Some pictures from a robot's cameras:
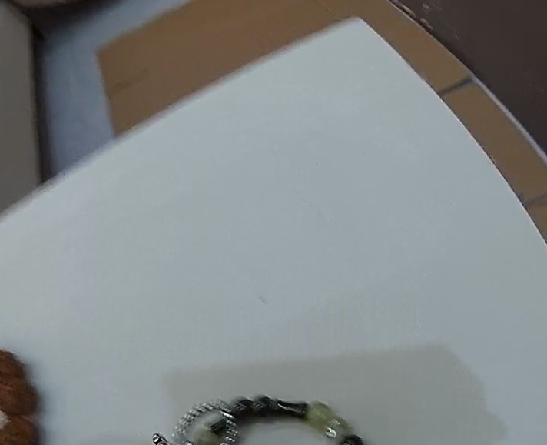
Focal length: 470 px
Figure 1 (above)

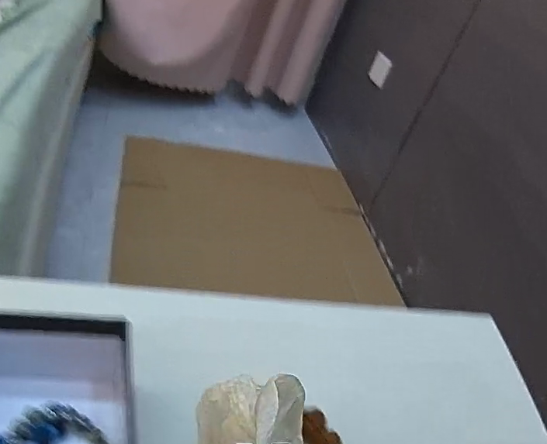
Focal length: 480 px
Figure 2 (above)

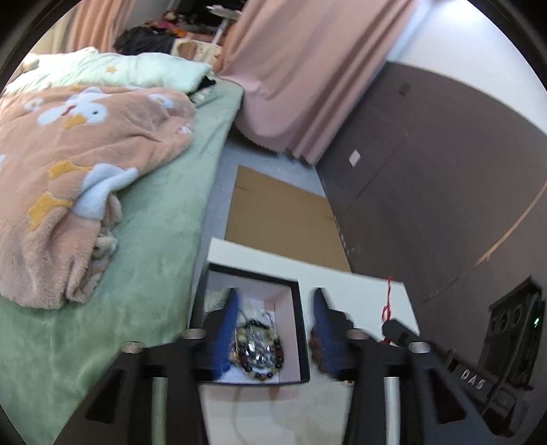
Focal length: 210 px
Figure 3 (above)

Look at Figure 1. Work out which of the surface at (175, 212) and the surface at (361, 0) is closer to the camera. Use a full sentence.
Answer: Between the surface at (175, 212) and the surface at (361, 0), the one more in the foreground is the surface at (175, 212).
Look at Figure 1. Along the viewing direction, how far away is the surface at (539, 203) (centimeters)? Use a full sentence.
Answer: The surface at (539, 203) is at a depth of 60.7 cm.
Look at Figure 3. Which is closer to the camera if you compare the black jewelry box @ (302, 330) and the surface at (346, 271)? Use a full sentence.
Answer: For the black jewelry box @ (302, 330) versus the surface at (346, 271), closer to the camera is the black jewelry box @ (302, 330).
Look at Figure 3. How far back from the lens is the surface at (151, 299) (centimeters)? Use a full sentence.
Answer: The surface at (151, 299) lies at roughly 19.4 cm from the camera.
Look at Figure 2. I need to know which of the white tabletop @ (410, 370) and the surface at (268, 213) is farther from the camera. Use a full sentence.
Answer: Of the white tabletop @ (410, 370) and the surface at (268, 213), the more distant from the viewpoint is the surface at (268, 213).
